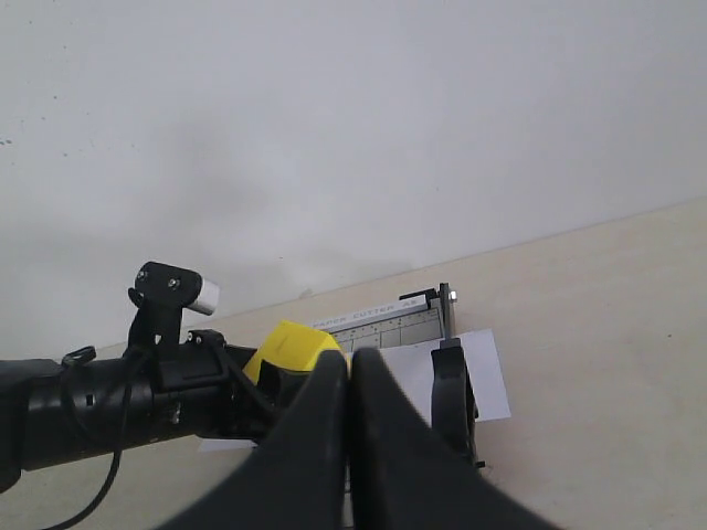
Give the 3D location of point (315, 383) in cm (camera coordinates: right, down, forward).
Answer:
(-0.7, 2.5, 9.8)

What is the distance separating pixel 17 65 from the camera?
0.637 meters

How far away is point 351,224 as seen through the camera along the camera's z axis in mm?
700

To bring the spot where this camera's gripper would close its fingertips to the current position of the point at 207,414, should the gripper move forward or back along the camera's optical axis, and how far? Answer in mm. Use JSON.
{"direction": "forward", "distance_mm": 223}

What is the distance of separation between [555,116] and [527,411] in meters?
0.335

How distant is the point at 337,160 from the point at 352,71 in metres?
0.107

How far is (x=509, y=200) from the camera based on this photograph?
0.666 m

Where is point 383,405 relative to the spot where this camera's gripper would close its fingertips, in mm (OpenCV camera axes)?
(6, -5, -30)

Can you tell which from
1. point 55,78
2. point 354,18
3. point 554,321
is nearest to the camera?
point 554,321

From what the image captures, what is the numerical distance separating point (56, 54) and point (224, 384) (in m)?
0.486

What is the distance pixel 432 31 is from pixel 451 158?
0.474 ft

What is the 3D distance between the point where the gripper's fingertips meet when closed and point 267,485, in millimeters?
53

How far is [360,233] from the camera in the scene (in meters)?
0.705

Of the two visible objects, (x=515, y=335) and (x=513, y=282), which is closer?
(x=515, y=335)

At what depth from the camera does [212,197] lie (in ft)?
2.288

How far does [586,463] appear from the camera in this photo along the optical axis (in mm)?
393

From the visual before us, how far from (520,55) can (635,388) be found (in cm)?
35.2

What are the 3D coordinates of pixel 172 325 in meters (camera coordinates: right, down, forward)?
(-0.116, 0.054, 0.353)

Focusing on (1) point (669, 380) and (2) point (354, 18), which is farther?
(2) point (354, 18)

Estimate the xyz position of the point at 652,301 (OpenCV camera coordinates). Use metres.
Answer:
(0.283, 0.057, 0.517)

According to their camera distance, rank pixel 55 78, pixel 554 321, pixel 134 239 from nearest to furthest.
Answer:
pixel 554 321 → pixel 55 78 → pixel 134 239

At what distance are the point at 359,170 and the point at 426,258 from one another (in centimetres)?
15.0

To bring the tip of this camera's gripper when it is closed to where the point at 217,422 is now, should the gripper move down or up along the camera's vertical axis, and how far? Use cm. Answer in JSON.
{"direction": "down", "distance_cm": 8.3}

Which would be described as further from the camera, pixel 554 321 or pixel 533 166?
pixel 533 166

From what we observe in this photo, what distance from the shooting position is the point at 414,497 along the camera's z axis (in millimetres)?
65

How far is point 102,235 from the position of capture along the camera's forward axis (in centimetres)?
73.8

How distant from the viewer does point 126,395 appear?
0.312 metres
